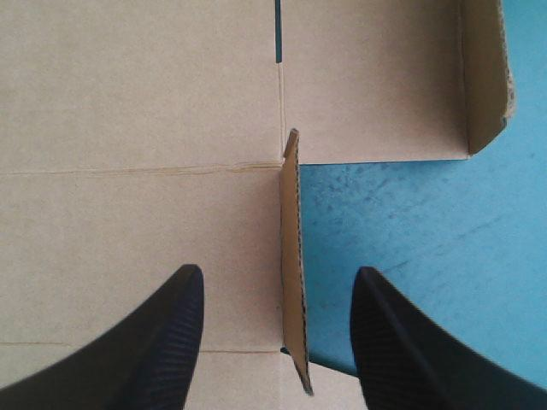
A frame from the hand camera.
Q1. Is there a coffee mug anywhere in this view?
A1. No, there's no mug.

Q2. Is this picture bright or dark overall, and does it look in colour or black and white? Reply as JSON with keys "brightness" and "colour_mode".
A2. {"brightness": "bright", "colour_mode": "colour"}

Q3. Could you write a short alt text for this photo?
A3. Two dark gripper fingers reach over unfolded brown cardboard on a blue surface.

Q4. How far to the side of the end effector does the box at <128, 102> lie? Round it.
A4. 3 in to the left.

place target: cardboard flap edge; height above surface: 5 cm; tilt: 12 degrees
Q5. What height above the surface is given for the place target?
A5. 5 cm

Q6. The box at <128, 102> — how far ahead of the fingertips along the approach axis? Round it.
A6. 6 in.

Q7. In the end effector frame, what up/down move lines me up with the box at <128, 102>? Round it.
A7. 1 in up.

